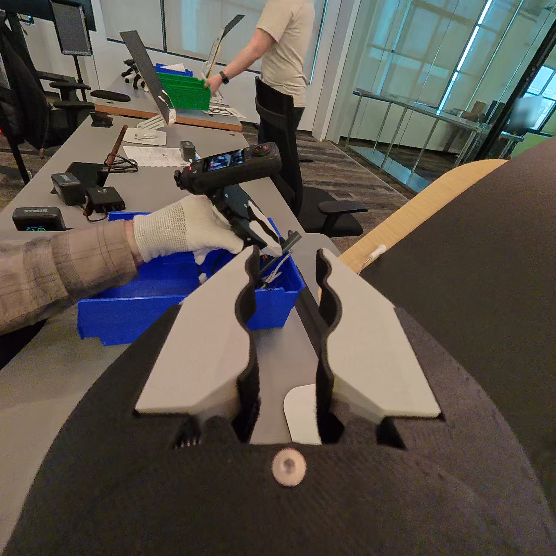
[request] Compute the depth of the point at column 532, row 35 in camera coordinates.
[reply] 448.8 cm.
[request] Estimate how far the point at column 420, row 315 lies from the point at column 179, row 382 in the physical scene.
[reply] 22.2 cm.
[request] Camera distance of the point at column 420, row 315?
[reply] 23.5 cm.
[request] How long would a straight line from the point at column 27, row 75 to the point at column 393, row 355 be?
[reply] 234.7 cm.
[request] distance camera the point at column 393, row 355
[reply] 7.5 cm.
